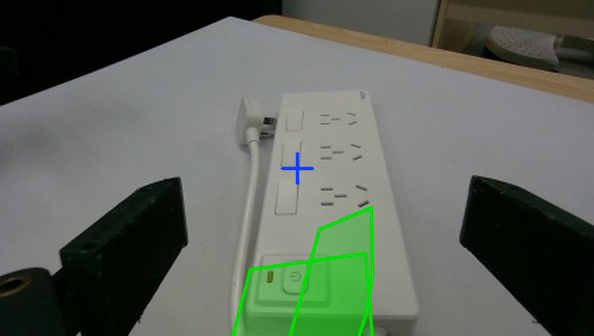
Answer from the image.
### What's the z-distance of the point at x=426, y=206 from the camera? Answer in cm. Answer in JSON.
{"estimate_cm": 21.9}

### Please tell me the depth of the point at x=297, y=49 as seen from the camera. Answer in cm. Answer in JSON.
{"estimate_cm": 44.2}

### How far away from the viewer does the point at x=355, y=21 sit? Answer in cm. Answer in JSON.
{"estimate_cm": 148.6}

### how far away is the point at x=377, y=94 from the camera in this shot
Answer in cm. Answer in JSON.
{"estimate_cm": 33.3}

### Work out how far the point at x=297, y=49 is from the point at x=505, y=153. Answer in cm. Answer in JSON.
{"estimate_cm": 30.2}

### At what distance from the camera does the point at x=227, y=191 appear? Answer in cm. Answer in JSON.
{"estimate_cm": 24.7}

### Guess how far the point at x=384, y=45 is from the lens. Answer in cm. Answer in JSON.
{"estimate_cm": 46.9}

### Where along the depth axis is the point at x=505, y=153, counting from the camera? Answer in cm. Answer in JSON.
{"estimate_cm": 25.1}

